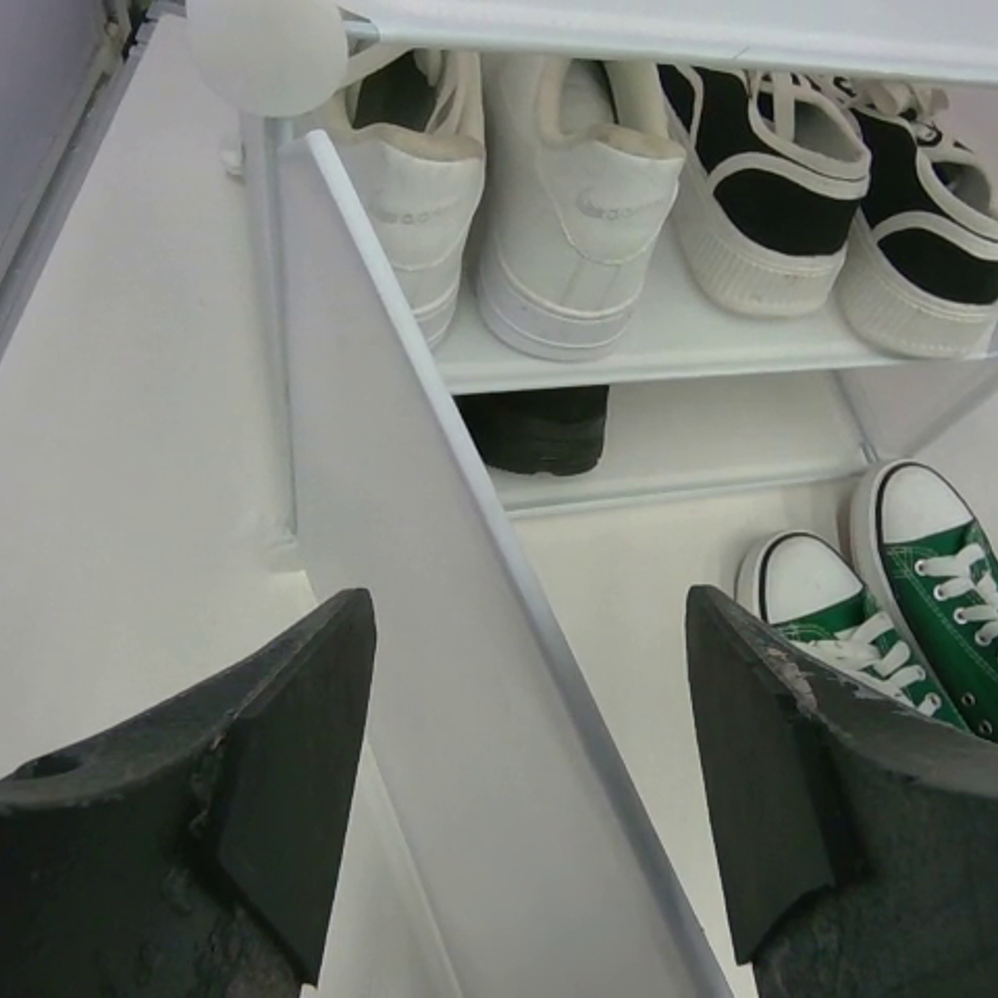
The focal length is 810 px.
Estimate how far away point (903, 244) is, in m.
0.396
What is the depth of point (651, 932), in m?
0.124
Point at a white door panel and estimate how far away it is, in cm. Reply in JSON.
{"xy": [412, 541], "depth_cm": 19.8}
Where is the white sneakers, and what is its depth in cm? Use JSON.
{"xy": [527, 188], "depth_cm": 31.4}
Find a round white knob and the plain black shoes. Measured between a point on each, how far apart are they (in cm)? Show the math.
Round white knob: pixel (267, 46), depth ≈ 17.3 cm
Plain black shoes: pixel (537, 427), depth ≈ 46.7 cm
Difference in the image plane ≈ 8.1 cm
Depth difference = 46.7 - 17.3 = 29.4 cm
Total distance = √(difference in the image plane² + depth difference²) = √(8.1² + 29.4²) = 30.5 cm
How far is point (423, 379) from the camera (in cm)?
15.0
